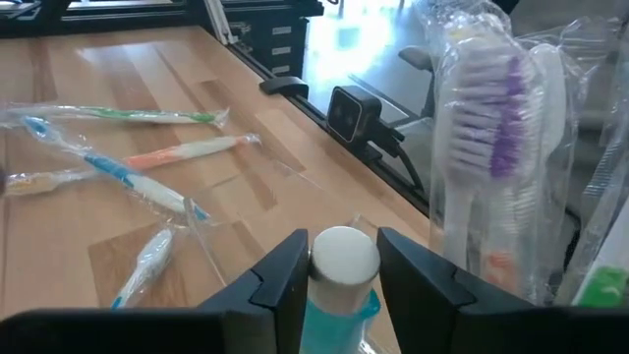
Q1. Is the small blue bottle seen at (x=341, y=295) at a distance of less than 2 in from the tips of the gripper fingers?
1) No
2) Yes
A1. 2

